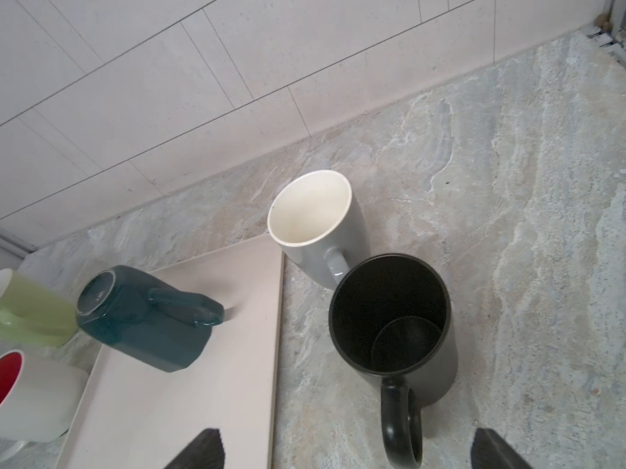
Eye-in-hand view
- Does the TCP fall short of the white mug near <30, 403> after 0.075 metres along its heading? Write 1 for yes and 0 for no.
- 1
- The white mug near <30, 403>, left of the hand or right of it?
- Left
